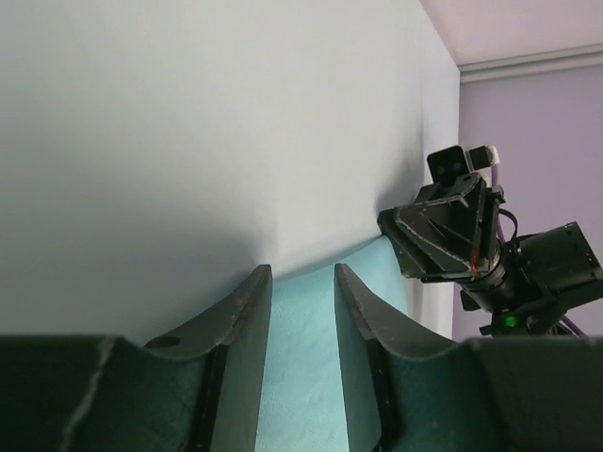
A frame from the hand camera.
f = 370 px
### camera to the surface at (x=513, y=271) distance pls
351 mm

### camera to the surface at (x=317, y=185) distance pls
189 mm

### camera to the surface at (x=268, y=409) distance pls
147 mm

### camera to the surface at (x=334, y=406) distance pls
195 mm

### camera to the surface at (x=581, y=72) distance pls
602 mm

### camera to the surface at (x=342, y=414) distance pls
201 mm

